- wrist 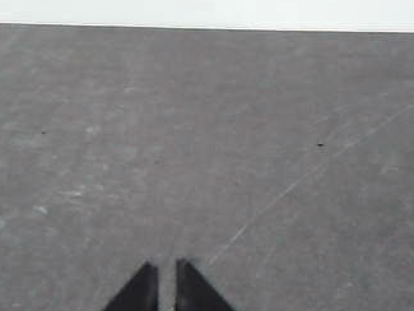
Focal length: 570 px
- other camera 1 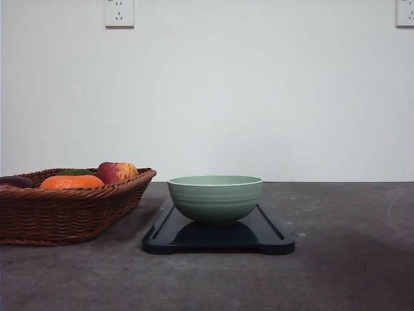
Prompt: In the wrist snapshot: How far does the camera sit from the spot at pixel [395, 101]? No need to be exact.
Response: Depth: 21 in.

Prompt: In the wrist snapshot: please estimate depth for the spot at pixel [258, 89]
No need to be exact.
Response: About 22 in.

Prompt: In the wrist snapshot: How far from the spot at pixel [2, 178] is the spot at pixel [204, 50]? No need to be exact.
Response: I'd say 12 in.

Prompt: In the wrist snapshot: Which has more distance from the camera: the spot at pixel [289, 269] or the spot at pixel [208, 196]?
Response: The farther one is the spot at pixel [208, 196].

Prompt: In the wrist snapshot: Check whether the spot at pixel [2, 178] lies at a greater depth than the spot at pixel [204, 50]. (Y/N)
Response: N

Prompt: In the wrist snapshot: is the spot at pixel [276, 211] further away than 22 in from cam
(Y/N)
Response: N

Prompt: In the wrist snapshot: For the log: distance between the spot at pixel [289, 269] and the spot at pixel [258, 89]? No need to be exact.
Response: Roughly 10 in in a straight line.

